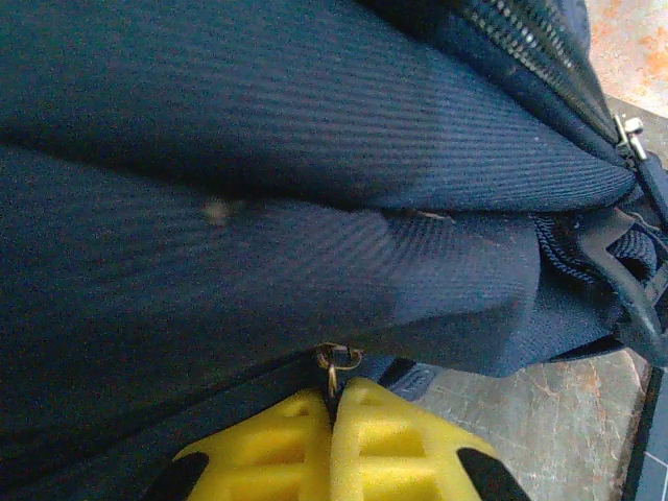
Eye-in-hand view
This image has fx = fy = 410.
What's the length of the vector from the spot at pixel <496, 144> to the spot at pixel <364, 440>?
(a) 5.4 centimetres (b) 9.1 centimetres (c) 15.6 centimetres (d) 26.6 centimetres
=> (a)
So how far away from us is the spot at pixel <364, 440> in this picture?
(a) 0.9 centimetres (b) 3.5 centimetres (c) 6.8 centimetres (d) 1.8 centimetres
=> (c)
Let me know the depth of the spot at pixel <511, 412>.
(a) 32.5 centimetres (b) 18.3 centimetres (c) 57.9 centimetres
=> (b)
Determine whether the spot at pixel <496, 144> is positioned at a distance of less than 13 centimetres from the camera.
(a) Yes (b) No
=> (a)
